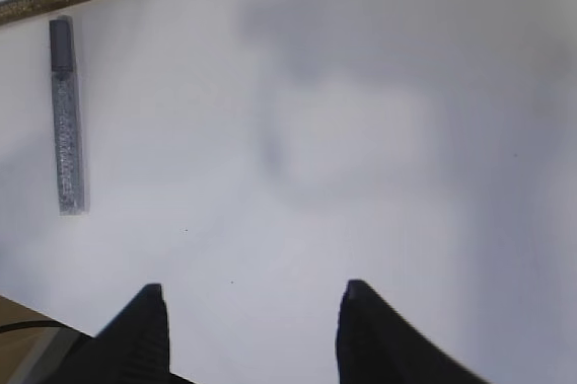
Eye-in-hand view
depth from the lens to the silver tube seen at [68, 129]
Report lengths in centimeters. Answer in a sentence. Measured from the camera, the silver tube seen at [68, 129] is 34.0 centimeters away.
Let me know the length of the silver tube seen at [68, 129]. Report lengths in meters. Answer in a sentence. The true length of the silver tube seen at [68, 129], not its pixel size, is 0.133 meters.
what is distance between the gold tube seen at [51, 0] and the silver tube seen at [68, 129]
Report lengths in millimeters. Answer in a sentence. The distance separating the gold tube seen at [51, 0] and the silver tube seen at [68, 129] is roughly 84 millimeters.
